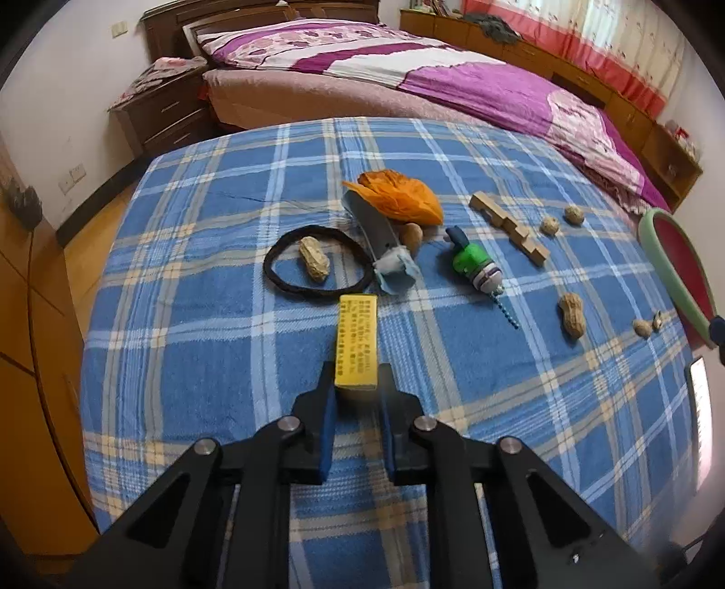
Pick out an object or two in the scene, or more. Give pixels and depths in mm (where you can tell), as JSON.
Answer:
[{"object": "blue scrap", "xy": [393, 267], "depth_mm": 140}, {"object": "orange wrapper", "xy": [401, 197], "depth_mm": 139}, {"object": "black hair band", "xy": [317, 265]}, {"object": "small yellow box", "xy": [357, 340], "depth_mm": 111}, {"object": "blue plaid cloth", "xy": [204, 317], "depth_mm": 138}, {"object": "green toy", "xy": [474, 264], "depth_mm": 147}]

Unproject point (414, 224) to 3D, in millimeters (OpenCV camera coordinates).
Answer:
(34, -47, 166)

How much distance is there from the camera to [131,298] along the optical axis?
0.140m

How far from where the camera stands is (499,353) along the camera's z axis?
13.8 cm

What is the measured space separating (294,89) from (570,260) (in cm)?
94.1

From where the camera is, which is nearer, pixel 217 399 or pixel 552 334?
pixel 217 399

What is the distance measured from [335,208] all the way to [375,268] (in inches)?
2.70

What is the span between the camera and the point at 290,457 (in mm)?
70

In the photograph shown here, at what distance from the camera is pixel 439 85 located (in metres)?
0.578

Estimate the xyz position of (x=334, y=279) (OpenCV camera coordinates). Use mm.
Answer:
(-14, -11, 156)

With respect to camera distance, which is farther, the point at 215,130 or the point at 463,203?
the point at 215,130

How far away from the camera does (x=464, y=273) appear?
15.7 centimetres

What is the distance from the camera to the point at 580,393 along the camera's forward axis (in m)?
0.125

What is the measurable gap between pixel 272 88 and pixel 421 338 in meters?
1.050

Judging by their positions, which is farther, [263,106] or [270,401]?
[263,106]

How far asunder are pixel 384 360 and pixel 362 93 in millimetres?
792

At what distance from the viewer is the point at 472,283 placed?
0.509 feet

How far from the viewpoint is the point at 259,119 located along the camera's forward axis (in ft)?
2.963
